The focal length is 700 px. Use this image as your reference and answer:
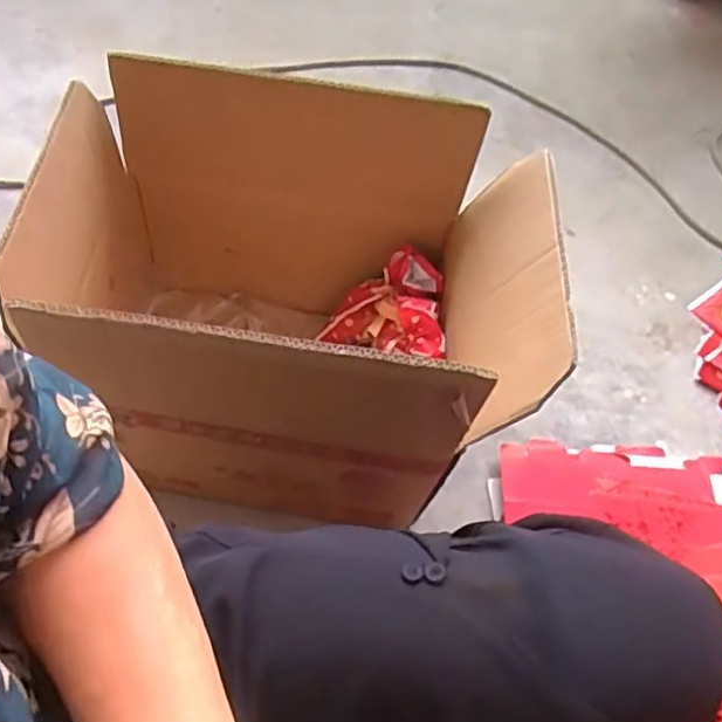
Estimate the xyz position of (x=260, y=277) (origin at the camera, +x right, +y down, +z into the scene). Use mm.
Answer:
(-132, -108, 898)

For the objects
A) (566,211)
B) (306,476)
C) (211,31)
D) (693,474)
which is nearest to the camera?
(306,476)

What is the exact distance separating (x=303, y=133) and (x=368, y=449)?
0.320 metres

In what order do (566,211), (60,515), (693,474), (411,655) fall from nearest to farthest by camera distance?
1. (60,515)
2. (411,655)
3. (693,474)
4. (566,211)

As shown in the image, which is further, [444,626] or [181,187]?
[181,187]

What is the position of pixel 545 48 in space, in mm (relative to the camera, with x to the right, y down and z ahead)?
(319, -546, 1240)

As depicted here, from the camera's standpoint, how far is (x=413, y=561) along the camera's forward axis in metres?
0.361

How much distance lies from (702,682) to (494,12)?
1.245 metres

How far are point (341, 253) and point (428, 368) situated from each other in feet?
1.206

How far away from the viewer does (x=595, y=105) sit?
3.932 ft

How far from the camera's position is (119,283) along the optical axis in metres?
0.811

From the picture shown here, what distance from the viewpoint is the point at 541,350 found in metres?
0.564

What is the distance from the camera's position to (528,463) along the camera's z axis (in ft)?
2.827

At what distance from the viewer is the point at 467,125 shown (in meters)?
0.673

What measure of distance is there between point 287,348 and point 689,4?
4.011 feet

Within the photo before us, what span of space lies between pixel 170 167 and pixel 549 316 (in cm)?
44.3

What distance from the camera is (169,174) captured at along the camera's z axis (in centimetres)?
76.8

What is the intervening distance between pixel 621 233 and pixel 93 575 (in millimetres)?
988

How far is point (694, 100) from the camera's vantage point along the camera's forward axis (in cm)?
123.6

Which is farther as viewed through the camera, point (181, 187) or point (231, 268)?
point (231, 268)

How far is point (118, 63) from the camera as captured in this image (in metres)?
0.637

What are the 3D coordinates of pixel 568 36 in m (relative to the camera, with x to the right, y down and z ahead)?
(0.357, -0.564, 1.239)

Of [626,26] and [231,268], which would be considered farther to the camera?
[626,26]
